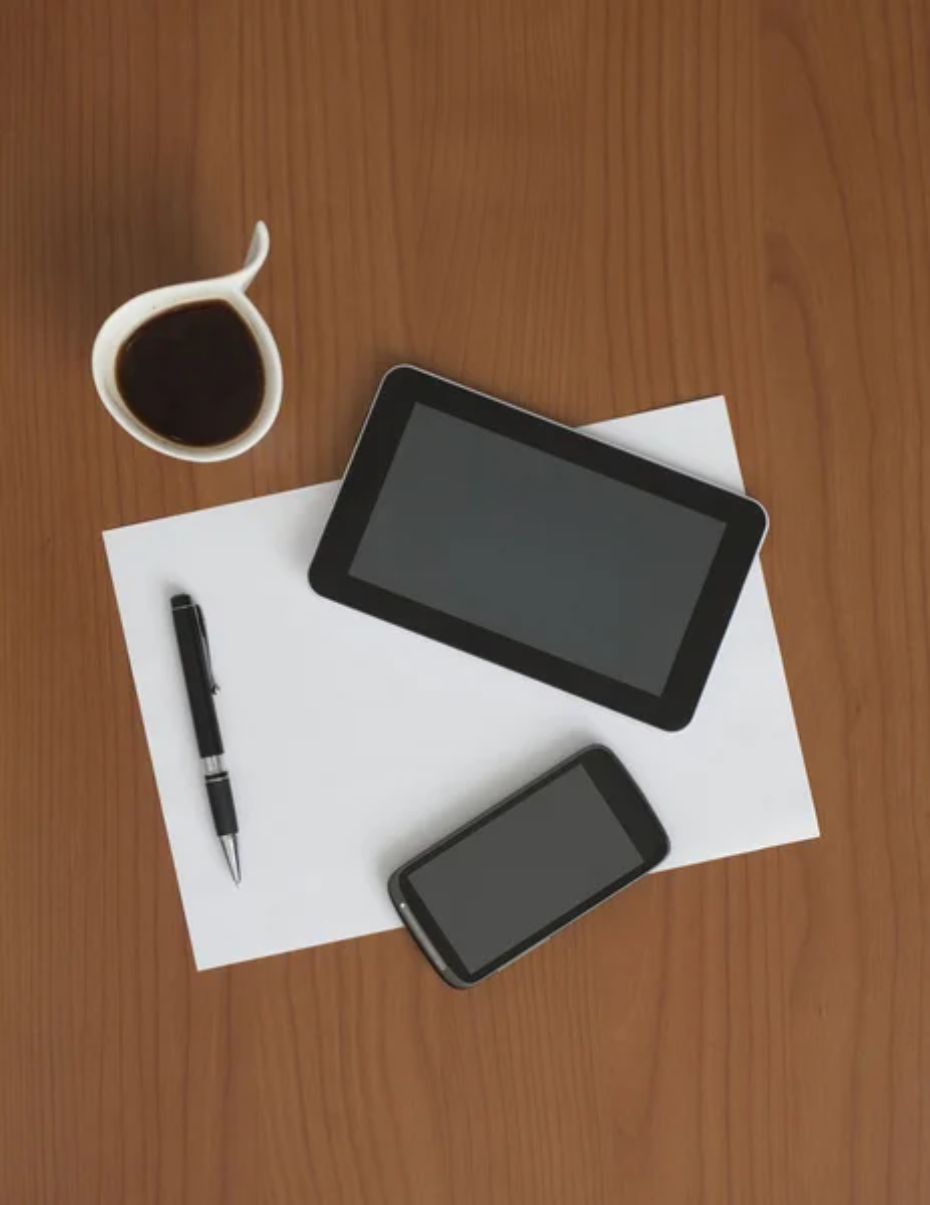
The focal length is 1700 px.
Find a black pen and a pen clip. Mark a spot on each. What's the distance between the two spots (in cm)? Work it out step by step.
Black pen: at (207, 721), depth: about 78.6 cm
Pen clip: at (205, 651), depth: about 79.0 cm
Gap in the image plane: about 3.2 cm
Depth gap = 79.0 - 78.6 = 0.4 cm
Distance = sqrt(gap in the image plane^2 + depth gap^2) = sqrt(3.2^2 + 0.4^2) = 3.2 cm
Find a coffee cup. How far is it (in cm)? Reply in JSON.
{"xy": [193, 366], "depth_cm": 75.3}
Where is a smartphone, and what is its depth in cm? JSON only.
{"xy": [529, 866], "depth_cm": 78.9}
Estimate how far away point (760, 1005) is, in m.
0.787
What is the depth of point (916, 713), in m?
0.786
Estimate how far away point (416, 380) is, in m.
0.781
